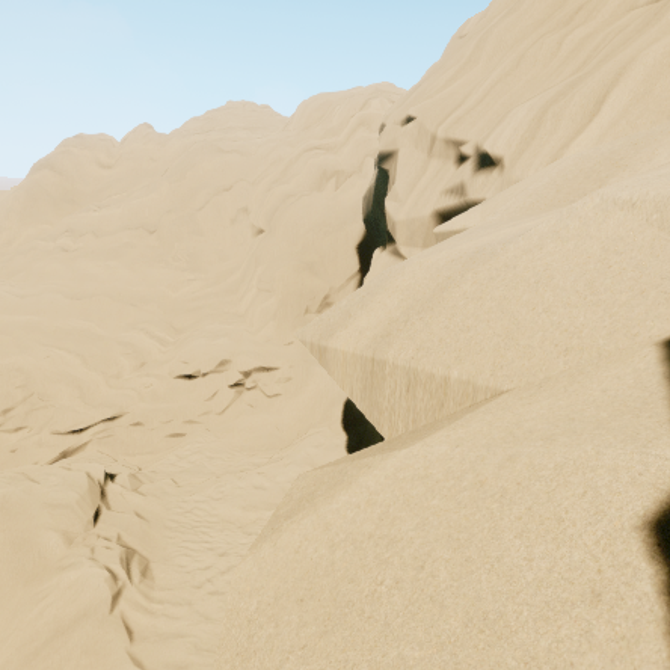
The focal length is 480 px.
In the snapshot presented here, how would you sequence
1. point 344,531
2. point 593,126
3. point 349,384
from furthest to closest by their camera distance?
point 593,126
point 349,384
point 344,531

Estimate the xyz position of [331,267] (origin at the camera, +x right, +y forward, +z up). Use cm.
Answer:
(-20, 2061, 294)

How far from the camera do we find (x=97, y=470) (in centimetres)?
1438

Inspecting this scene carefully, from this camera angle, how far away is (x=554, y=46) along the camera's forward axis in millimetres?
8221

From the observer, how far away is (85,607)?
1089cm

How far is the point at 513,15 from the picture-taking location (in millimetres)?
10172

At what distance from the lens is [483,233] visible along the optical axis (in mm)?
2721

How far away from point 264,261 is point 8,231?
45.9ft

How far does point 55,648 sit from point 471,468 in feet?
43.7

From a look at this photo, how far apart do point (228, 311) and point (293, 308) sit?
3.45 m

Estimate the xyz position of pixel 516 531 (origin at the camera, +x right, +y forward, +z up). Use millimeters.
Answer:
(415, 1157, -448)

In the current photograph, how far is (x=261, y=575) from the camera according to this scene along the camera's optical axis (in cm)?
165

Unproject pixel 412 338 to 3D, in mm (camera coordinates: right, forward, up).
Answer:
(350, 2222, -10)

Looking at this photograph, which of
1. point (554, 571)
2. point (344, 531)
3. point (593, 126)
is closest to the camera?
point (554, 571)

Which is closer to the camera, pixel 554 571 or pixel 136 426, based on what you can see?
pixel 554 571

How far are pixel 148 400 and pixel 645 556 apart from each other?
820 inches

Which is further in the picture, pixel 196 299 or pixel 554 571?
pixel 196 299

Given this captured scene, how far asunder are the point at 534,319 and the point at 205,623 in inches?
506

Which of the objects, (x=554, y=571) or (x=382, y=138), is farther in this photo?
(x=382, y=138)

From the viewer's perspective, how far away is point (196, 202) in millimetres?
23165

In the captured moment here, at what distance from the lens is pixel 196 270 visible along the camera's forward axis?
22.9 meters

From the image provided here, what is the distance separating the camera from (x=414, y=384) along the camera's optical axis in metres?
2.17

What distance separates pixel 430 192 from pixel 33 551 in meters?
12.5
